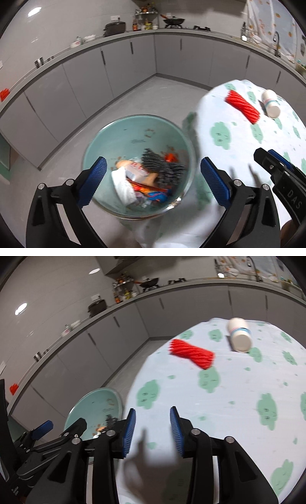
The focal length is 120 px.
farther from camera: the tipped white paper cup at pixel (240,337) than the cloud-patterned tablecloth at pixel (230,408)? True or false?
=> True
What depth would a depth sensor at the camera report for the bowl at pixel (95,406), in cm? Reply in plain English.
=> 35.1 cm.
How far away from the viewer does the point at (242,412) sit, in cm? Reply in plain English.
=> About 13.5 cm from the camera.
Camera distance of the point at (103,338), in cm? Reply in plain English.
=> 117.4 cm.
Using depth, how far is the point at (155,304) from the point at (189,445), in cm? Reply in plain English.
=> About 160.6 cm.
Does the point at (131,307) lie farther from the camera than the point at (98,346)? True or false?
=> True
What depth does the camera see the point at (155,304) at, in cm? Reply in plain English.
=> I'd estimate 129.1 cm.
